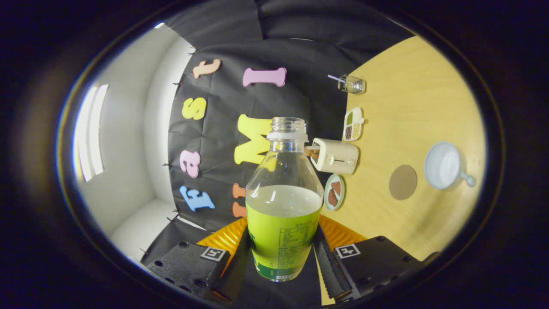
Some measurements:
Q: How far off is the spot at pixel x=242, y=159 from whoever took this picture? Reply in plain English.
A: Around 87.5 cm.
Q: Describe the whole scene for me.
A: A gripper holds a clear bottle with a lime green label in front of a black cloth covered with large colorful letters. To the right, a wooden-looking surface holds a cream toaster, a glass, a pale blue pan and a few other kitchen-like items. The view is round and distorted, with dark edges and a white wall on the left.
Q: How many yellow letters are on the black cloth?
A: Two yellow letters
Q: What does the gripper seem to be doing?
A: It seems to be holding a clear plastic bottle between its jaws.
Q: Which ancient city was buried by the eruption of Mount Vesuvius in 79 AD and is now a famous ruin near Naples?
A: Pompeii was buried by that eruption.
